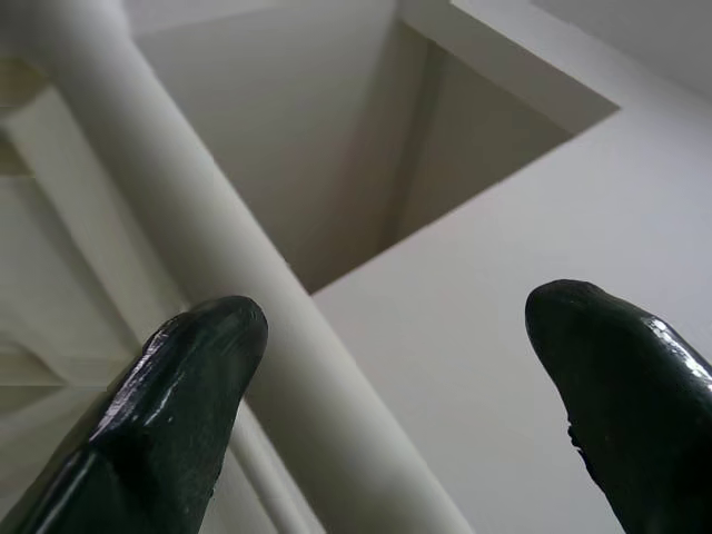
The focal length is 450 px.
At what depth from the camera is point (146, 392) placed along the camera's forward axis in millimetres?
62

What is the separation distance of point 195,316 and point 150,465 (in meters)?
0.028

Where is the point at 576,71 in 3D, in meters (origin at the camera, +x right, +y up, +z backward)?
(0.424, 0.361, -0.853)

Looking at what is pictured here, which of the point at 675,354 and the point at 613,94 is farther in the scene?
the point at 613,94

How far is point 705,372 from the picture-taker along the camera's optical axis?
62 mm

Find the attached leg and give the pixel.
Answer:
(201,288)

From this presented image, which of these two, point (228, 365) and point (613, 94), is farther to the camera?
point (613, 94)

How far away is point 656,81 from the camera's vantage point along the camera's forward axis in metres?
0.863

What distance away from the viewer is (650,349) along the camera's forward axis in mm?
65

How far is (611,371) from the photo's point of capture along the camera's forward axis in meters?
0.071

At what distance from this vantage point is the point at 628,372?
6.7 cm

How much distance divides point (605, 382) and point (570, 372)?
0.011 m

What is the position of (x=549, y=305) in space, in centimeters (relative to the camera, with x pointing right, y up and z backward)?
(4.0, -0.9, -9.2)

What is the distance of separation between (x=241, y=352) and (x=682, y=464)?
0.238 ft

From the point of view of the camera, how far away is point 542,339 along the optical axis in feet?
0.317

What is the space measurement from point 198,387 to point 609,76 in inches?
39.89

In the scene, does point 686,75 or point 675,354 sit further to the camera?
point 686,75

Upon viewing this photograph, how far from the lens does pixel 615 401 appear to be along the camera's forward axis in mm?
71
